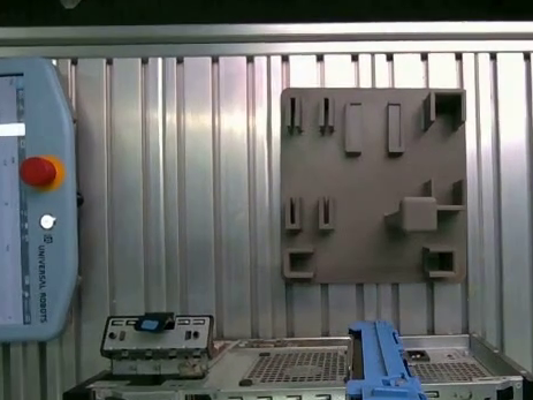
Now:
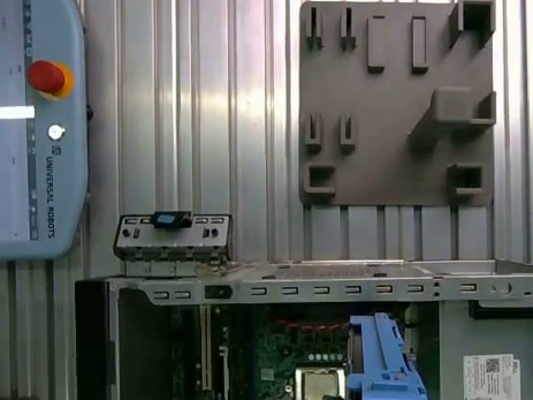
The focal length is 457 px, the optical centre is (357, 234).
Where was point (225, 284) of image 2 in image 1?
[204, 393]
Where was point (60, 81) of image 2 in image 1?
[51, 174]
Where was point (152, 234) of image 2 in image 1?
[137, 336]
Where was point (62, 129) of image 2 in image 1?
[53, 219]
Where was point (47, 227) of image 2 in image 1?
[40, 312]
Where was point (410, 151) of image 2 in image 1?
[386, 231]
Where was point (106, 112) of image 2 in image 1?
[95, 194]
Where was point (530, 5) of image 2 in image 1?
[501, 87]
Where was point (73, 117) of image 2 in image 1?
[64, 207]
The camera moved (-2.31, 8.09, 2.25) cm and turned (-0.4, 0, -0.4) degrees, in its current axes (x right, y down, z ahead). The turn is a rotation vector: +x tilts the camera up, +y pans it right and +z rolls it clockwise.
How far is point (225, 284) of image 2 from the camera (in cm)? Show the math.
Match in image 1: (204, 393)
Lens distortion: small
Corrected for the turn = (204, 393) rotated by (0.4, 0, 0.4) degrees = (203, 388)
Parallax in y = 388 - 284 = 104 px
Pixels from centre = 388 - 234 = 154 px
Depth = (focal length · move down - pixels from centre · move ahead) / parallax = (457 · 8.09 - 154 · 2.25) / 104 = (3697.13 - 346.5) / 104 = 3350.63 / 104 = 32.2 cm
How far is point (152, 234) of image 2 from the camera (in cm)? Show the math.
Match in image 1: (137, 336)
Lens distortion: small
Corrected for the turn = (137, 336) rotated by (0.4, 0, 0.4) degrees = (137, 331)
Parallax in y = 331 - 234 = 97 px
Pixels from centre = 331 - 234 = 97 px
Depth = (focal length · move down - pixels from centre · move ahead) / parallax = (457 · 8.09 - 97 · 2.25) / 97 = (3697.13 - 218.25) / 97 = 3478.88 / 97 = 35.9 cm
